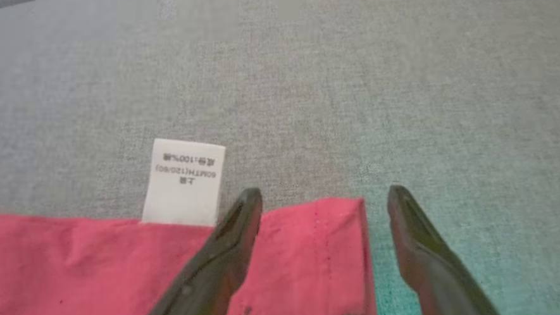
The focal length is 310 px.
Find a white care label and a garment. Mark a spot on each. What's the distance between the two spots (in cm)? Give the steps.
White care label: at (182, 198), depth ≈ 11.9 cm
Garment: at (38, 288), depth ≈ 11.6 cm
Offset in the image plane ≈ 6.5 cm
Depth offset = 11.9 - 11.6 = 0.3 cm
Total distance = √(offset in the image plane² + depth offset²) = √(6.5² + 0.3²) = 6.5 cm
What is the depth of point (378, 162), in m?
0.141
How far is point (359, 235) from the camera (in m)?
0.117
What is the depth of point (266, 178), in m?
0.139
